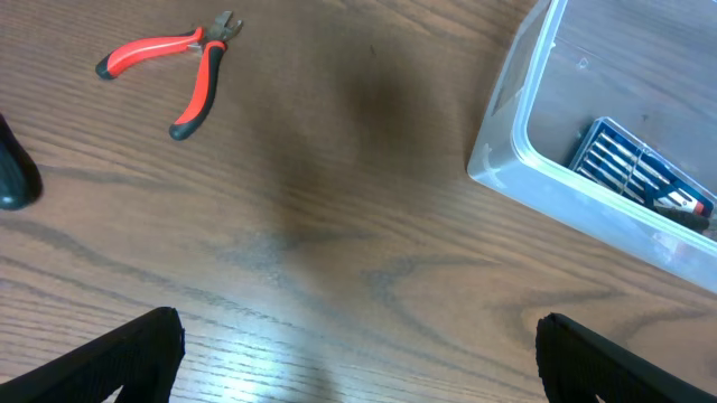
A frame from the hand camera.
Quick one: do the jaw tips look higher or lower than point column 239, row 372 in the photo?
higher
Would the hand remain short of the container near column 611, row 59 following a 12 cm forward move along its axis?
yes
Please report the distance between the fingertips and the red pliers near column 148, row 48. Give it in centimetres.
27.7 cm
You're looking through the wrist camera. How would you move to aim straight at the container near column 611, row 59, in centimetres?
right: 23.2 cm, up: 4.4 cm
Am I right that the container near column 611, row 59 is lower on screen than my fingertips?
no
